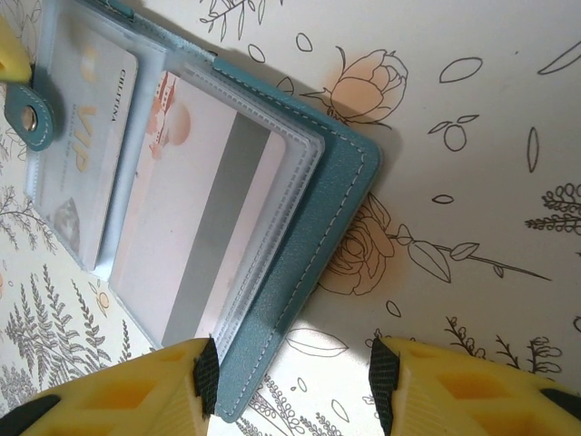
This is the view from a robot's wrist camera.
Input: From the gripper's perspective, how far above or below its aim is the white vip card near (92, 73)?
Output: up 66 mm
Input: From the gripper's perspective, how far above or below its aim is the wallet?
Output: up 36 mm
Input: Looking down the gripper's axis, how far ahead of the tips is the wallet?
Output: about 32 mm
